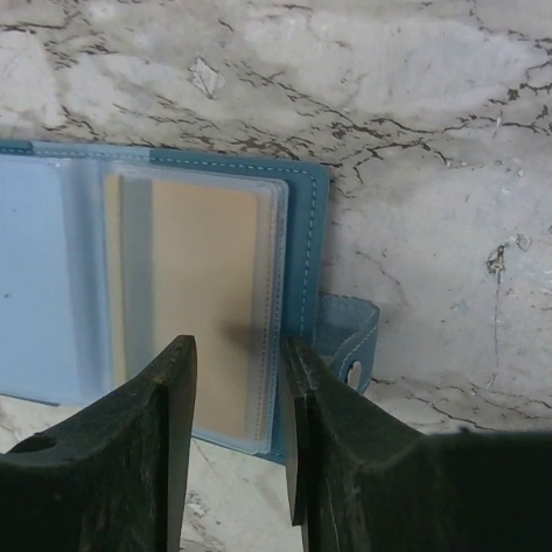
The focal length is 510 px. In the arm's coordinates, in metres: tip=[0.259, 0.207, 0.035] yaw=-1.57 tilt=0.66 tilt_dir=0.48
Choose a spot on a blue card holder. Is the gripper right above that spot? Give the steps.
Blue card holder: at (33, 308)
Spot straight below the gripper: (251, 331)
Error right in the image ≈ -0.083 m
Error up in the image ≈ -0.001 m
Image right, in the arm's axes = (cos(yaw), sin(yaw)) = (cos(-1.57), sin(-1.57)) = (0.001, -1.000)
Image up, in the arm's axes = (-sin(yaw), cos(yaw)) = (1.000, 0.001)
Move = error right · image right + error up · image up = -0.083 · (0.001, -1.000) + (-0.001) · (1.000, 0.001) = (-0.001, 0.083) m
New position = tip + move = (0.259, 0.207) + (-0.001, 0.083) = (0.258, 0.290) m
Length of the move = √((-0.001)² + 0.083²) = 0.083 m
Lined up (within 0.02 m)? 0.083 ≥ 0.02, so no
